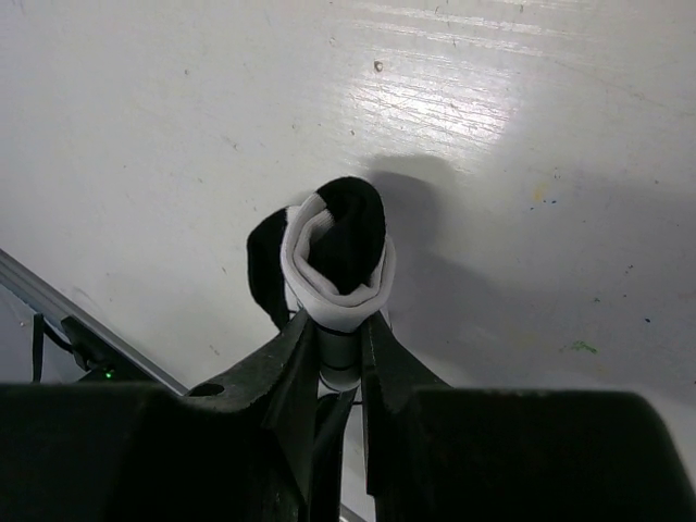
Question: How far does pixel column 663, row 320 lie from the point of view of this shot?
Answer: 0.112 m

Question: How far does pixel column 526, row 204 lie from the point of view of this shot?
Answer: 0.117 m

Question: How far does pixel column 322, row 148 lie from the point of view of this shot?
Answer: 0.148 m

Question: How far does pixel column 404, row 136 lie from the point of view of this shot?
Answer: 0.128 m

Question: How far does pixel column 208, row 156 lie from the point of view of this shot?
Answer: 0.186 m

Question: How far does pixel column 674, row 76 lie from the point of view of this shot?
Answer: 0.087 m

